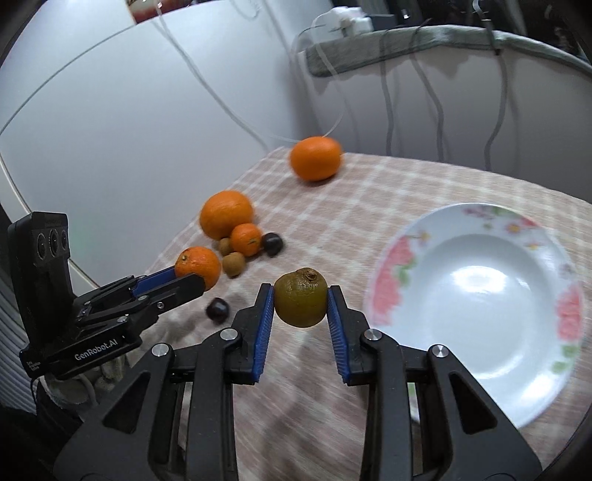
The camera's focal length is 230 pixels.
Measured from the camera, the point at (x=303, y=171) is 30.7 centimeters away.
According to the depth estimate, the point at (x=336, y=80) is 42.9 centimeters from the camera.
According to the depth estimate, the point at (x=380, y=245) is 20.6 centimeters from the camera.
